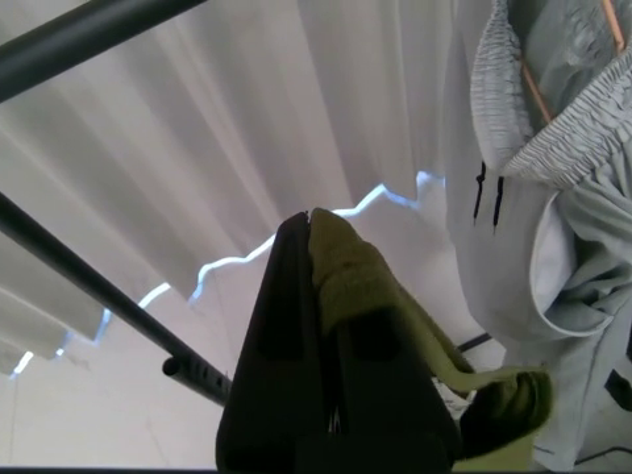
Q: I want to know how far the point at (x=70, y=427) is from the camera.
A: about 1.29 metres
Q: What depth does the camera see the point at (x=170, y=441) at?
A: about 1.20 metres
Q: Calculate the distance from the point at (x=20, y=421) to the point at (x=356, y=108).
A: about 1.48 metres
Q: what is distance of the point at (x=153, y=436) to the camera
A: about 1.22 metres
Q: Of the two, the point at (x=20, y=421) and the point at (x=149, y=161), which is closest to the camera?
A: the point at (x=149, y=161)
